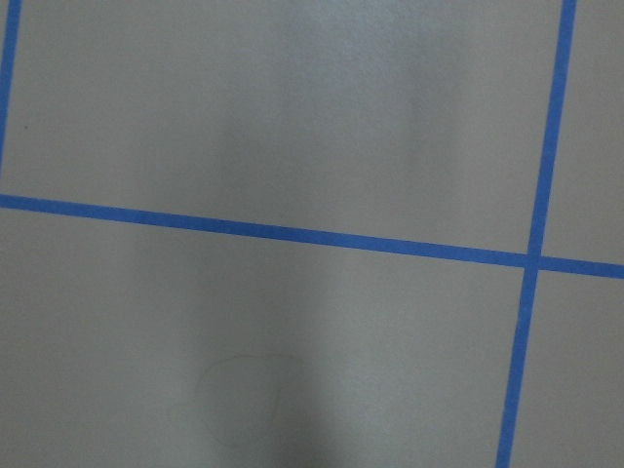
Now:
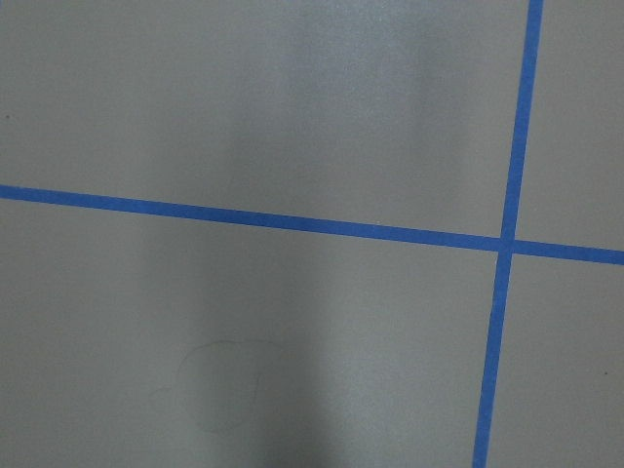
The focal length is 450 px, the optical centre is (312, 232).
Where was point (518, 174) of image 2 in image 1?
[545, 189]
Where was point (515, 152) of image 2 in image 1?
[543, 167]
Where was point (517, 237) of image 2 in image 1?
[543, 253]
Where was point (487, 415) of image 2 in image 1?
[510, 431]
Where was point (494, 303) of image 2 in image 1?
[519, 319]
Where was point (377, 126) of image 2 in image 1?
[404, 138]
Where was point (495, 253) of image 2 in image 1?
[520, 269]
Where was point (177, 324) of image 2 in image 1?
[197, 337]
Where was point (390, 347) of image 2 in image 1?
[413, 362]
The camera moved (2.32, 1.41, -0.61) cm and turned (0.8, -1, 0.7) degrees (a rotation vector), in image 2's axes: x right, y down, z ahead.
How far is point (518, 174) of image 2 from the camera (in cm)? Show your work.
Same point in image 1: (545, 189)
Lens distortion: small
With the camera's turn undone = (545, 189) rotated by (-0.8, 1, -0.7) degrees = (554, 192)
Shift in x = 554 - 518 = 36 px
Pixels from centre = 554 - 312 = 242 px
Depth = (focal length * move right - pixels from centre * move ahead) / shift = (450 * 2.32 - 242 * (-0.61)) / 36 = (1044 - (-147.62)) / 36 = 1191.62 / 36 = 33.1 cm
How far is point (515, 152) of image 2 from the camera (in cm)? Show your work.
Same point in image 1: (543, 167)
Lens distortion: small
With the camera's turn undone = (543, 167) rotated by (-0.8, 1, -0.7) degrees = (552, 170)
Shift in x = 552 - 515 = 37 px
Pixels from centre = 552 - 312 = 240 px
Depth = (focal length * move right - pixels from centre * move ahead) / shift = (450 * 2.32 - 240 * (-0.61)) / 37 = (1044 - (-146.4)) / 37 = 1190.4 / 37 = 32.2 cm
